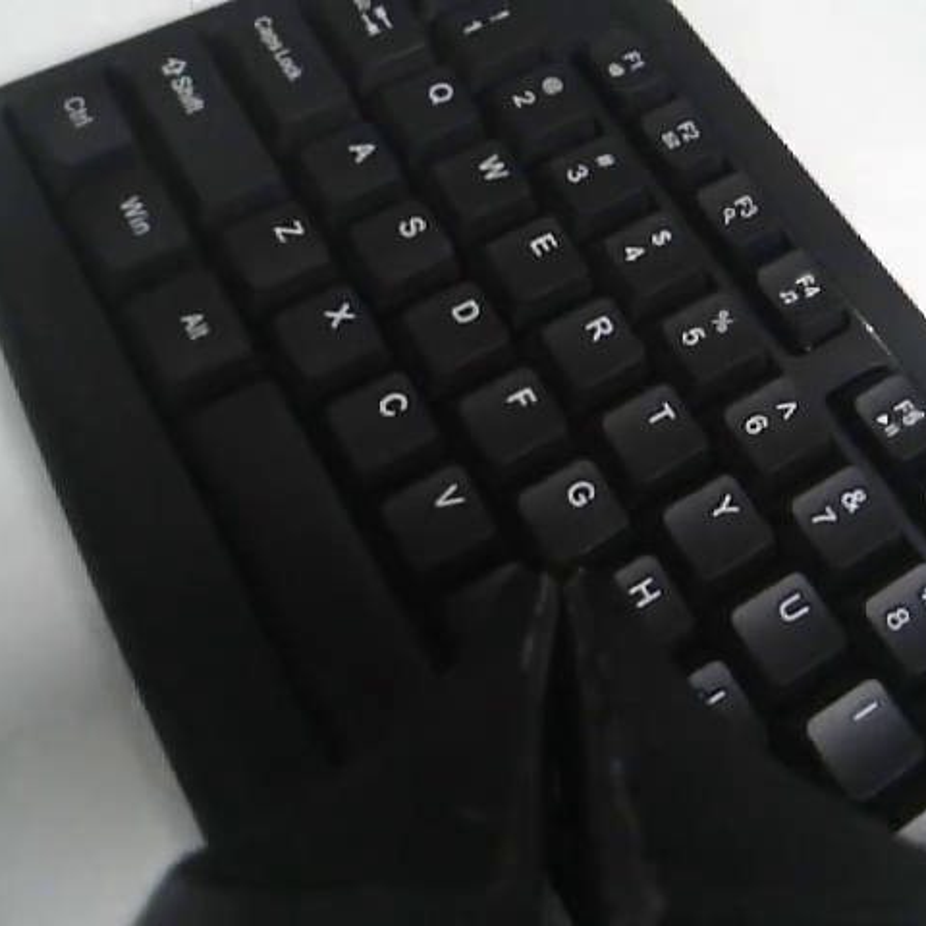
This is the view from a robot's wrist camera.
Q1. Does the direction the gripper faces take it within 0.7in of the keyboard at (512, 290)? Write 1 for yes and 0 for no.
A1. 0

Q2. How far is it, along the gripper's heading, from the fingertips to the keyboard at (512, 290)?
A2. Something like 6.1cm.

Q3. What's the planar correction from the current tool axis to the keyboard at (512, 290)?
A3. Shift 0.7cm to the left and 3.8cm up.

